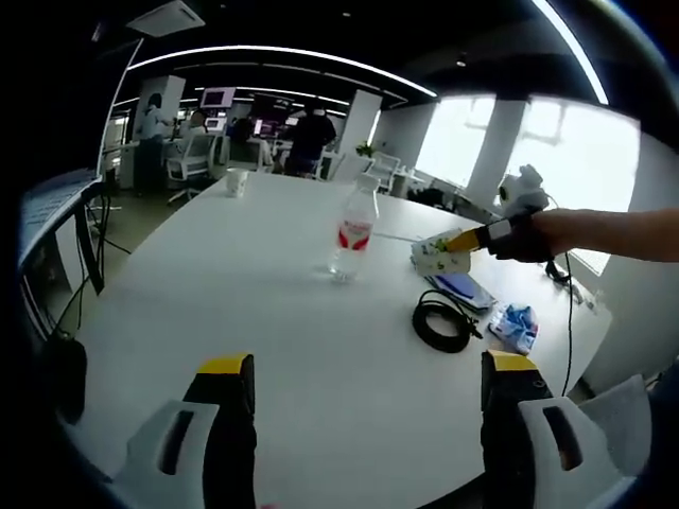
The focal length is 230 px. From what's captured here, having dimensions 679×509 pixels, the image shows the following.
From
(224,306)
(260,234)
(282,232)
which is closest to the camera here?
(224,306)

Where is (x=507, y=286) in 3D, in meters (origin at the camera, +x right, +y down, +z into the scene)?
(0.446, 0.077, 0.573)

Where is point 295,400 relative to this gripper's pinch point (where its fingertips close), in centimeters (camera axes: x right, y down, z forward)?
(-6.0, 8.2, 5.4)

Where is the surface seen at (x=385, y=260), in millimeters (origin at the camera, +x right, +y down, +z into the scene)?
(56, -2, 493)

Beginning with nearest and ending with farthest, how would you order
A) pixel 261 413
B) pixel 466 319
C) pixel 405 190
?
pixel 261 413 → pixel 466 319 → pixel 405 190

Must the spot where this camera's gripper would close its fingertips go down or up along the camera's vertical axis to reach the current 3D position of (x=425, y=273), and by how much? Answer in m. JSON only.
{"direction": "up", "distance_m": 0.033}

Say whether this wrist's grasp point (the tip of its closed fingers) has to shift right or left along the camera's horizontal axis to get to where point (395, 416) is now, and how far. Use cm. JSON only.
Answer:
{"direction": "right", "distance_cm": 3.8}

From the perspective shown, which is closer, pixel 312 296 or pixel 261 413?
pixel 261 413

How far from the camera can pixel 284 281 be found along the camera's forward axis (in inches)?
13.03

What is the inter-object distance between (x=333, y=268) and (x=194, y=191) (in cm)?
278.7

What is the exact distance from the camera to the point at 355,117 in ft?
16.299

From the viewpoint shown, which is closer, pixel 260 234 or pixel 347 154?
pixel 260 234

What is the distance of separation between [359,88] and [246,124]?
13.964 ft

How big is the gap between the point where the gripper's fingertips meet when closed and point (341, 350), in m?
0.139

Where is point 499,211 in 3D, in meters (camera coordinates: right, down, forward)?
(1.805, -0.648, 2.471)

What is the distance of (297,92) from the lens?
14.713 ft

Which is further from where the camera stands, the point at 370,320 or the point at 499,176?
the point at 499,176

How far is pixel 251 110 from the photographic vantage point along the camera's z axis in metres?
2.422

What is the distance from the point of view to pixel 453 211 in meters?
2.919

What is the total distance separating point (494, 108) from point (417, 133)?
7.192ft

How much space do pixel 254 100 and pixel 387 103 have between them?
13.815 ft

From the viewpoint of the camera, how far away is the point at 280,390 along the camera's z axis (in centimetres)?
18.2

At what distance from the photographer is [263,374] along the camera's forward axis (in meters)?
0.190

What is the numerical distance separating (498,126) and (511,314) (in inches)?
130.52

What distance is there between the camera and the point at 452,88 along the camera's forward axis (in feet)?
10.333

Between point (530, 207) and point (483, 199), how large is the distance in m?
3.001

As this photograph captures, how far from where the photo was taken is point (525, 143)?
1985mm
